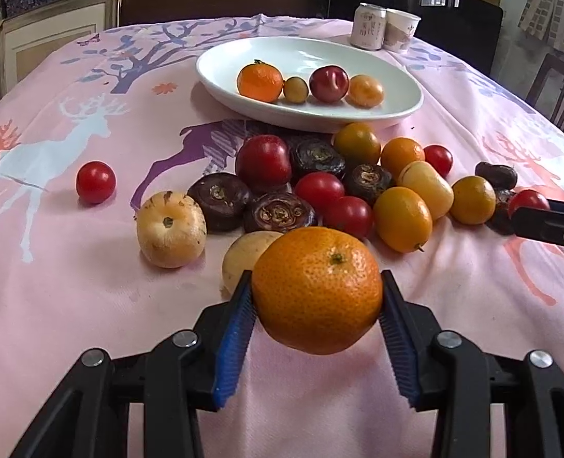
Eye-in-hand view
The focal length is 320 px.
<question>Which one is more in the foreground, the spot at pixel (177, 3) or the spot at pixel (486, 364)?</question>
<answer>the spot at pixel (486, 364)</answer>
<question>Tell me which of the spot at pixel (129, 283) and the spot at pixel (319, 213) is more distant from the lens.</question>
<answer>the spot at pixel (319, 213)</answer>
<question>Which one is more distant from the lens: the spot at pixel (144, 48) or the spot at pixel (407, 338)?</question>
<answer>the spot at pixel (144, 48)</answer>
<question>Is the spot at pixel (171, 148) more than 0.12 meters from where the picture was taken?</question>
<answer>yes</answer>
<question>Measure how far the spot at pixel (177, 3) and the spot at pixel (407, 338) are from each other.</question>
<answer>1.366 meters</answer>
